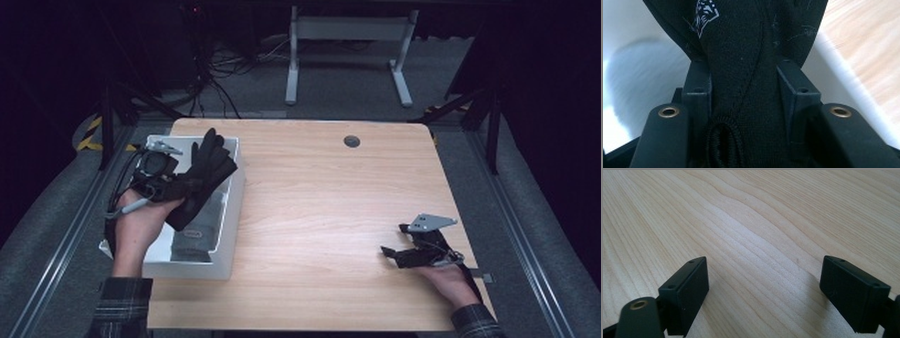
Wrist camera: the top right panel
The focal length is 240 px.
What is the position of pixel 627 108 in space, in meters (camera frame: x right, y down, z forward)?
(-0.136, 0.027, 0.250)

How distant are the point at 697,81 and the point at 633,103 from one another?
0.196m

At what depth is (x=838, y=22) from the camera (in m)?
0.334

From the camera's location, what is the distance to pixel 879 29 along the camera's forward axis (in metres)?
0.339

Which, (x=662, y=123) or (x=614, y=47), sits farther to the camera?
(x=614, y=47)

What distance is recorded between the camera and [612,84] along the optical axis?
0.256 metres

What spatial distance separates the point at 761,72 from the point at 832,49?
245 mm

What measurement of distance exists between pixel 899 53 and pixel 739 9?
0.977 feet

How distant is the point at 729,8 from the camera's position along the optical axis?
0.104m

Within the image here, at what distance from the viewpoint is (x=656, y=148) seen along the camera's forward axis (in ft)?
0.193

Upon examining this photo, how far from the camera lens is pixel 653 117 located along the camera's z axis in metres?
0.071

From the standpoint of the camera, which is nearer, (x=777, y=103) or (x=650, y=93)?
(x=777, y=103)

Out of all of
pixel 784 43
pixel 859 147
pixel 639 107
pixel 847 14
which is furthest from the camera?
pixel 847 14

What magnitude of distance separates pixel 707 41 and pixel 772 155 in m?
0.053

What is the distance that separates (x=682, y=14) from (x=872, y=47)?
28.5cm

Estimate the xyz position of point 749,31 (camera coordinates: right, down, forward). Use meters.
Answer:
(-0.001, -0.022, 0.102)

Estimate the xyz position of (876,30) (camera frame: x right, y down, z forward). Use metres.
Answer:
(0.165, -0.072, 0.338)

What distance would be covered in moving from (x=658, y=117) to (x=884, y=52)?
32.7 cm

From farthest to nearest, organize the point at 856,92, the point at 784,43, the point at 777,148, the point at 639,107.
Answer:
the point at 856,92 → the point at 639,107 → the point at 784,43 → the point at 777,148

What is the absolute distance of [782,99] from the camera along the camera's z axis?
0.097 meters

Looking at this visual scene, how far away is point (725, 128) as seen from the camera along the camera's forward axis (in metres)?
0.089

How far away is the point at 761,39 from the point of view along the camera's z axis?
0.102m

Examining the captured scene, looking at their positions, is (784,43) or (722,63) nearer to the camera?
(722,63)
